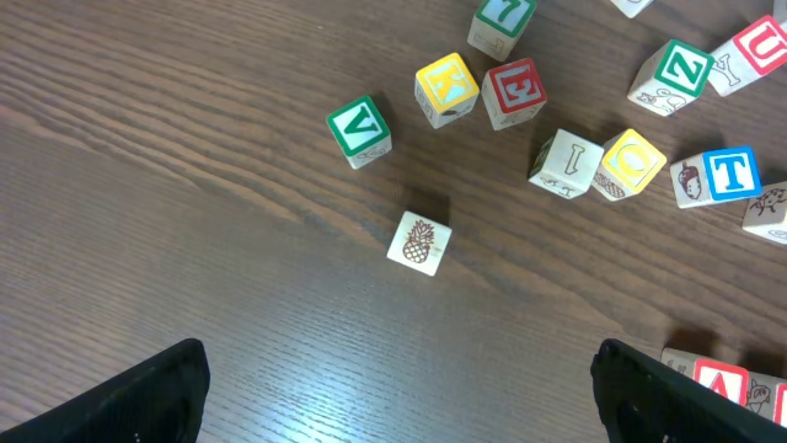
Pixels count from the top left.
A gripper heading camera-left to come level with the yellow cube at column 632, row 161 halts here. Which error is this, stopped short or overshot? overshot
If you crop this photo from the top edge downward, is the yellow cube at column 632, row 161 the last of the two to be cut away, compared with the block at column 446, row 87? yes
